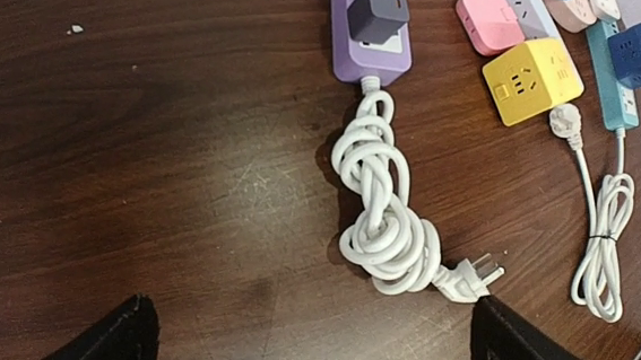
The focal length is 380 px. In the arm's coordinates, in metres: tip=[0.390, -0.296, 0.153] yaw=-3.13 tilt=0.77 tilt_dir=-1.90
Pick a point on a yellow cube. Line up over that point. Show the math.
Yellow cube: pixel (530, 79)
Spot straight below the gripper: (243, 270)
Offset right in the image ≈ 0.216 m
Offset up in the image ≈ 0.140 m
Image right, in the arm's axes = (cos(yaw), sin(yaw)) = (cos(-3.13), sin(-3.13)) = (-1.000, -0.012)
Image up, in the arm's axes = (-sin(yaw), cos(yaw)) = (0.012, -1.000)
Move = offset right · image right + offset up · image up = 0.216 · (-1.000, -0.012) + 0.140 · (0.012, -1.000) = (-0.214, -0.143) m
New position = tip + move = (0.390, -0.296) + (-0.214, -0.143) = (0.176, -0.439) m
Length of the move = √((-0.214)² + (-0.143)²) = 0.257 m
Already lined up (within 0.02 m)? 0.257 ≥ 0.02, so no
